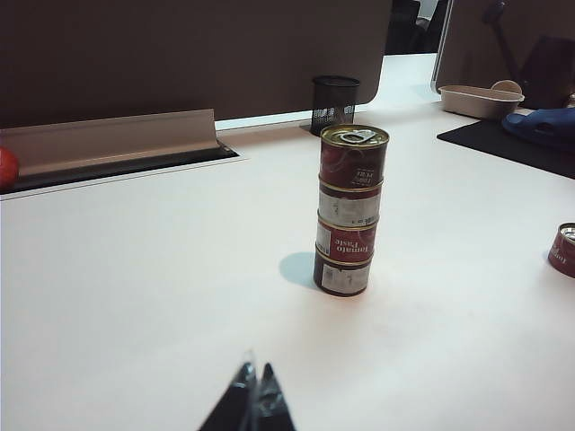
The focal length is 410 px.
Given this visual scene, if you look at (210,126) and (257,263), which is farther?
(210,126)

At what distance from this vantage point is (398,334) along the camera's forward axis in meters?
0.331

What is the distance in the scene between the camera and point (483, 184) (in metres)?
0.614

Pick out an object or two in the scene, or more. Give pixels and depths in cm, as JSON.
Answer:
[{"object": "beige tray", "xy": [481, 101], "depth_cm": 92.8}]

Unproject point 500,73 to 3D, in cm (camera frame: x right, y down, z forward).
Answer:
(53.0, -37.0, 105.6)

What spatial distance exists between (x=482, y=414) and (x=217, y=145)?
57.0cm

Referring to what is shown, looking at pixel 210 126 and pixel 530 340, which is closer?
pixel 530 340

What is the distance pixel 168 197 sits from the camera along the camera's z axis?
52.6 centimetres

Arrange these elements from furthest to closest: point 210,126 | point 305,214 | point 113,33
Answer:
point 210,126, point 113,33, point 305,214

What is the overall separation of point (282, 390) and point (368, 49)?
0.774 metres

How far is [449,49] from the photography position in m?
1.020

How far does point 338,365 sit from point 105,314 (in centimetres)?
19.2

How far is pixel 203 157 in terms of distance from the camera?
2.150 feet

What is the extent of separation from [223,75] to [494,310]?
57.9 cm

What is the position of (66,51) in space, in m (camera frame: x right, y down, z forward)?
(-0.328, -0.237, 0.587)

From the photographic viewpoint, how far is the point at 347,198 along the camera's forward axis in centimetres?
31.9

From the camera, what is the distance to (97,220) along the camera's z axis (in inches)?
18.37

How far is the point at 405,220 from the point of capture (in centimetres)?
50.3
